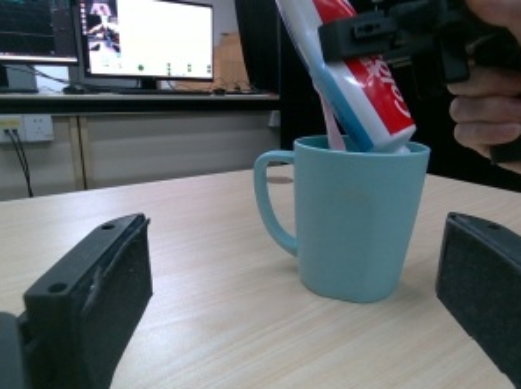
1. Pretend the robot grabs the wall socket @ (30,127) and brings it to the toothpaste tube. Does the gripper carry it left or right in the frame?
right
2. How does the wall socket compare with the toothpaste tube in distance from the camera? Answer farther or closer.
farther
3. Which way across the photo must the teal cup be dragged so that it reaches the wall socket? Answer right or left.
left
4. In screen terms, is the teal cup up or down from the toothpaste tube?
down
